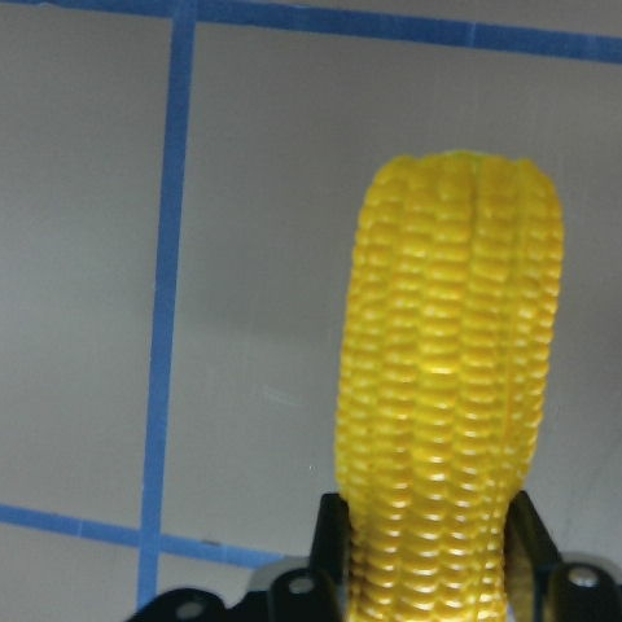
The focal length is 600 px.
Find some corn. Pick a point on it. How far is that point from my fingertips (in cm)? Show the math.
Where the fingertips would meet: pixel (421, 528), depth: about 16.0 cm
Corn: pixel (451, 307), depth: about 12.7 cm
Forward = object depth - fingertip depth = 12.7 - 16.0 = -3.3 cm
Right of the fingertips: about 0.4 cm
Down from the fingertips: about -5.9 cm
Straight-line distance = sqrt(forward^2 + right^2 + down^2) = sqrt((-3.3)^2 + 0.4^2 + (-5.9)^2) = 6.8 cm
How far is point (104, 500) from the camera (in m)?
0.281
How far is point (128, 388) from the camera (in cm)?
27.1
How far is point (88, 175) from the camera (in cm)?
25.8
